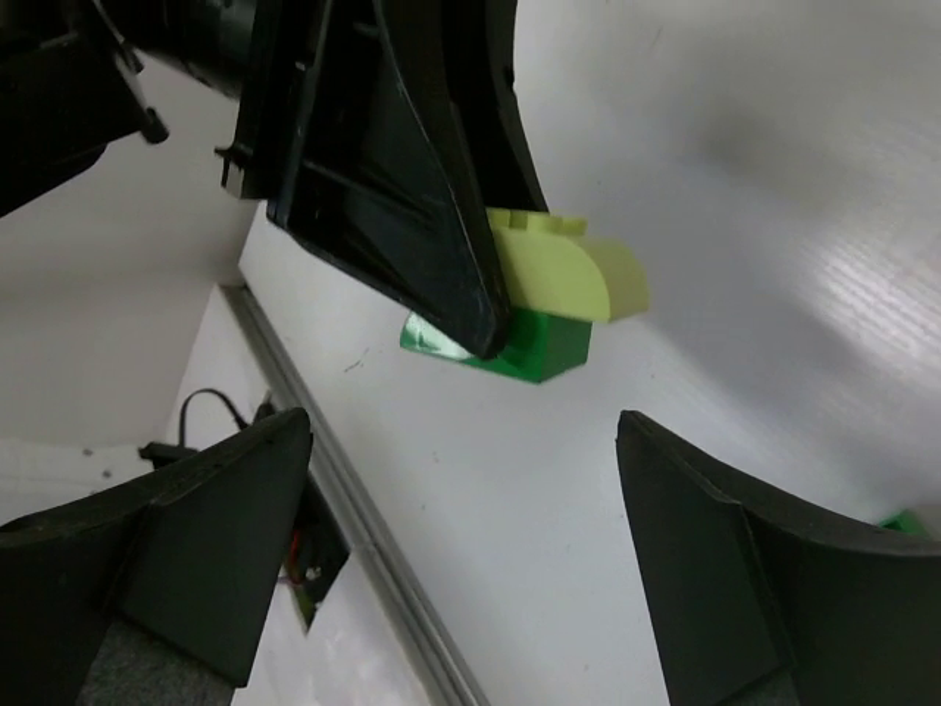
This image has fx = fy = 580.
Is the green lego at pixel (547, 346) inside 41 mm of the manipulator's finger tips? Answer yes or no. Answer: Yes.
